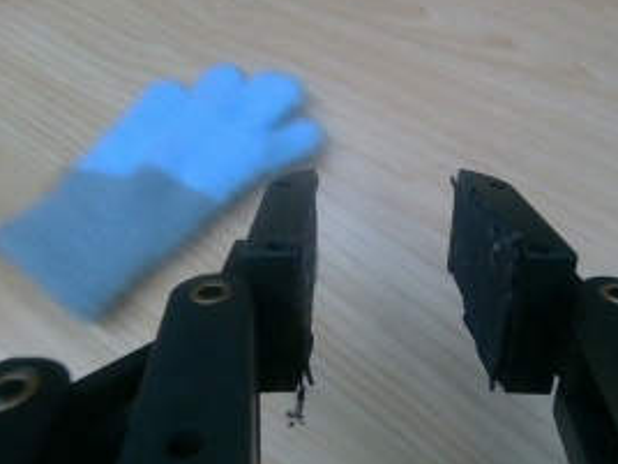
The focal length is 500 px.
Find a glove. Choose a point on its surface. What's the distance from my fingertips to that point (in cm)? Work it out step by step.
Where the fingertips would meet: at (375, 220), depth ≈ 11.2 cm
Glove: at (160, 185), depth ≈ 19.2 cm
Ahead = object depth − fingertip depth = 19.2 − 11.2 = 8.0 cm
Right of the fingertips ≈ -7.6 cm
Down from the fingertips ≈ -0.9 cm
Straight-line distance = √(ahead² + right² + down²) = √(8.0² + (-7.6)² + (-0.9)²) = 11.1 cm
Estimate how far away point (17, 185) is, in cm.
21.4
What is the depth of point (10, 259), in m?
0.177
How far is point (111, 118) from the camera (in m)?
0.233
